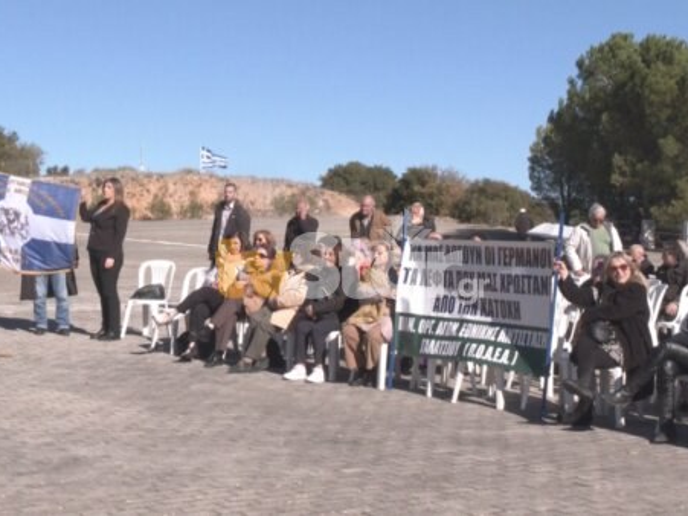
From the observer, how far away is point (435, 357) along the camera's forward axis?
1124cm

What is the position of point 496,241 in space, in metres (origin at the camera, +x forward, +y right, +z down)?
(10.81, 1.38, -0.14)

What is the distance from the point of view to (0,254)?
15438mm

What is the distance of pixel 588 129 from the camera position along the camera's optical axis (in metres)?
49.5

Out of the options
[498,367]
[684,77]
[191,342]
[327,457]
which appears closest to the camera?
[327,457]

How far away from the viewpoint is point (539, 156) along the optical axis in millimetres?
57810

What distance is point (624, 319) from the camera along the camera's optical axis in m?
9.59

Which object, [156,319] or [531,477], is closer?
[531,477]

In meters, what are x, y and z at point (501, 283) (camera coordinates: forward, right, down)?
(10.74, 1.41, 0.23)

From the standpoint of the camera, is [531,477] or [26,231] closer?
[531,477]

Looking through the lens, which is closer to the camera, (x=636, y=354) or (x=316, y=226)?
(x=636, y=354)

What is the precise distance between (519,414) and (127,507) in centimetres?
442

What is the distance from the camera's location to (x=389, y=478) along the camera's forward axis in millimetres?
7611

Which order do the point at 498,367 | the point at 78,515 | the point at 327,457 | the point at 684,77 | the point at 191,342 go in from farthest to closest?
the point at 684,77
the point at 191,342
the point at 498,367
the point at 327,457
the point at 78,515

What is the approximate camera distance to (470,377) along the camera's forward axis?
39.1 feet

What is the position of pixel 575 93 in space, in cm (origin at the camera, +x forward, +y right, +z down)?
(5056, 981, -694)

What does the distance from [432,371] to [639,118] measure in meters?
37.2

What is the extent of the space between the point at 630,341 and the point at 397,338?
8.93ft

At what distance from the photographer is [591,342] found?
9682 mm

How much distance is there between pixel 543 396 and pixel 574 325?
1596 millimetres

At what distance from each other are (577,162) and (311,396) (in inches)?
1611

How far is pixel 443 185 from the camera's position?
214 feet

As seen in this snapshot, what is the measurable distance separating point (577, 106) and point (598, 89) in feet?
4.65
